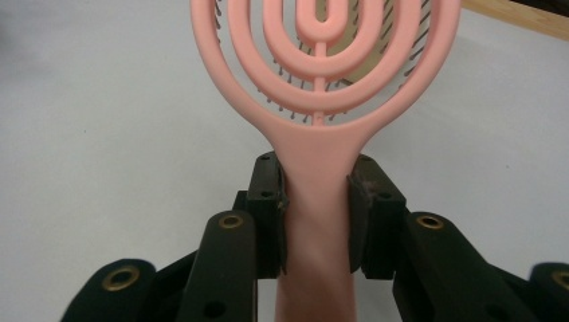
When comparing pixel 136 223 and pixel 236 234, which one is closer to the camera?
pixel 236 234

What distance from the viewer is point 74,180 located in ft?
0.611

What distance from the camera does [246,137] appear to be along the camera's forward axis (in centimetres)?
20.6

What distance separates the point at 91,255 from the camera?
0.159 meters

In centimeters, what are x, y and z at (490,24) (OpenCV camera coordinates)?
(20.7, -13.7, 29.1)

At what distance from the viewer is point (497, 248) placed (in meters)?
0.160

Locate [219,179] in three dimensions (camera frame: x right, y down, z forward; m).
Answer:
(-0.041, 0.012, 0.186)

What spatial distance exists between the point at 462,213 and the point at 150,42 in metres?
0.289

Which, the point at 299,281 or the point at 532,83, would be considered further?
the point at 532,83

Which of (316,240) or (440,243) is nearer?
(440,243)

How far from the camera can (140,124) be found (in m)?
0.213

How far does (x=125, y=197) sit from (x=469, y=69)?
11.23 inches

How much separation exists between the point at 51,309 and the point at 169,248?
60 mm

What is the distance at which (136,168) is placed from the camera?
0.191m

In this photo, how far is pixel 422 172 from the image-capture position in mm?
189

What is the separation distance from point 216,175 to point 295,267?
0.113m

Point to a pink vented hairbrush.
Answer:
(322,87)

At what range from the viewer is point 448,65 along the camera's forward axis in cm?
25.2
